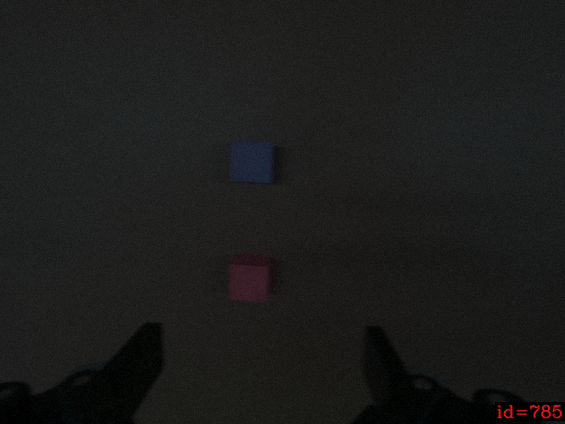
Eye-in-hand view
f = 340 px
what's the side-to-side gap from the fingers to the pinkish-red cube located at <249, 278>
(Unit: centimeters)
left: 4.6
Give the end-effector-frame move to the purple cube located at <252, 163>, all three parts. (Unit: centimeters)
left: 4.0, up: 11.0, forward: 35.4
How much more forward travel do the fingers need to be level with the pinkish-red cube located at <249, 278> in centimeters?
36.7
